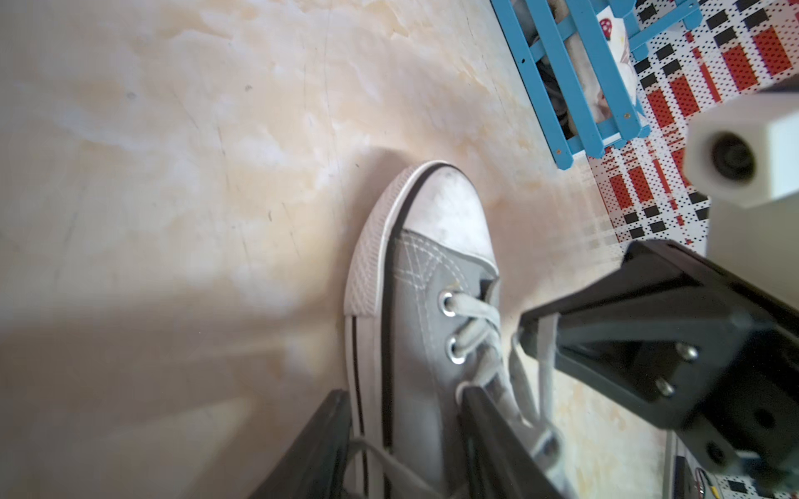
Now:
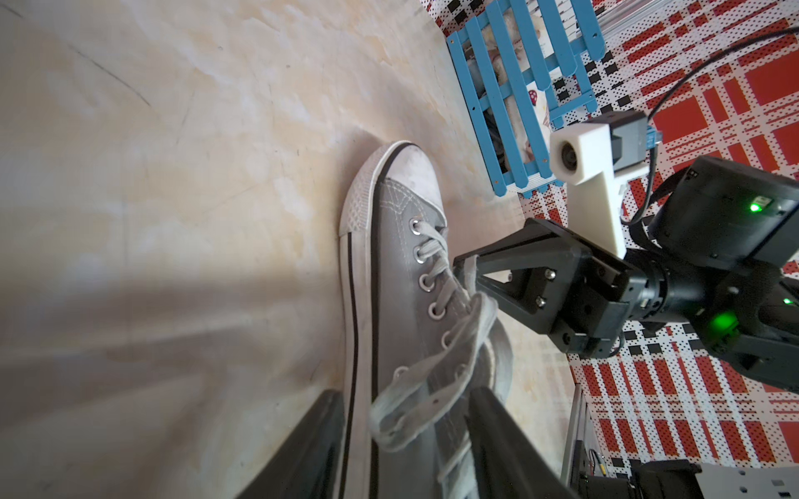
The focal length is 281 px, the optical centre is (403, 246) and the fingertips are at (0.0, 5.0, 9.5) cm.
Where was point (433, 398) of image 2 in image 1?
out of view
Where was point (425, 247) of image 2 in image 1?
[464, 335]
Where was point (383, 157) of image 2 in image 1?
[399, 196]
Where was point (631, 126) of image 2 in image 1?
out of view
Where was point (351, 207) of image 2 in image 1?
[356, 277]
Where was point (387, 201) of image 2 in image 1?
[403, 270]
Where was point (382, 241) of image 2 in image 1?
[396, 338]
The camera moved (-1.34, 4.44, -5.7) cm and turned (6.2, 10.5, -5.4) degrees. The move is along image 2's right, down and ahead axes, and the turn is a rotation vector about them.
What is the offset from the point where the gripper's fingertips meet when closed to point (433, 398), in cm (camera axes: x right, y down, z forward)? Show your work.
In image 1: out of view, so can't triangulate
Estimated depth ≈ 11.0 cm
Right of the camera ≈ 1.2 cm
Down from the camera ≈ 5.6 cm
Offset = (right, down, depth) − fingertips = (1.2, 5.6, 11.0) − (0.0, 5.0, 9.5) = (1.2, 0.6, 1.5) cm
Is that point where the fingertips would close? maybe
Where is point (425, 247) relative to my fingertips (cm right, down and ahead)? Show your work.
In image 1: (464, 335)
Lens distortion: small
Without the rotation = (464, 335) rotated by (-6.2, -10.5, 5.4) degrees = (403, 371)
Parallax in y = 371 − 247 = 124 px
Pixels from centre = 371 − 246 = 125 px
Depth = (focal length × move down − pixels from centre × move ahead) ÷ parallax = (281 × 4.44 − 125 × (-5.7)) ÷ 124 = (1247.64 − (-712.5)) ÷ 124 = 1960.14 ÷ 124 = 15.8 cm
Right of the camera = (x − centre x) × depth ÷ focal length = (425 − 403) × 15.8 ÷ 281 = 1.2 cm
Down from the camera = (y − centre y) × depth ÷ focal length = (247 − 246) × 15.8 ÷ 281 = 0.1 cm
Offset = (right, down, depth) − fingertips = (1.2, 0.1, 15.8) − (0.0, 5.0, 9.5) = (1.2, -4.9, 6.3) cm
Is that point where the fingertips would close? no
